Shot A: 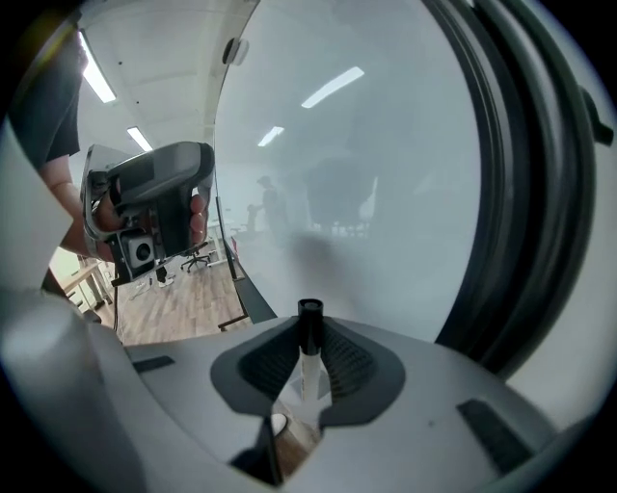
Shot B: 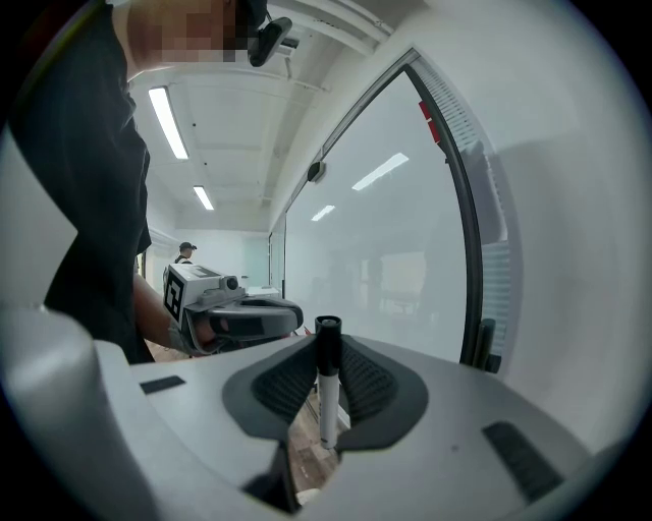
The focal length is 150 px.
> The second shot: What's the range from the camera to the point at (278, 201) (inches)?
119.4
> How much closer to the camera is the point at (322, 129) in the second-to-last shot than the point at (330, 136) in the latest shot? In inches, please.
39.6
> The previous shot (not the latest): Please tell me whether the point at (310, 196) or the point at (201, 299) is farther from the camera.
point at (201, 299)
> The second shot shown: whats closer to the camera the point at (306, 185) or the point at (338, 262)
point at (338, 262)
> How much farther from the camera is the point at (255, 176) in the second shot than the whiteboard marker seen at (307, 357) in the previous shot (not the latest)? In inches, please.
117.9
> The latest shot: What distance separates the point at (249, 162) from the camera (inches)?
102.6
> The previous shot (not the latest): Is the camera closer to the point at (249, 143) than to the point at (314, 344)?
no
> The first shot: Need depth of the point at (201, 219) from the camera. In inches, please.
4.6
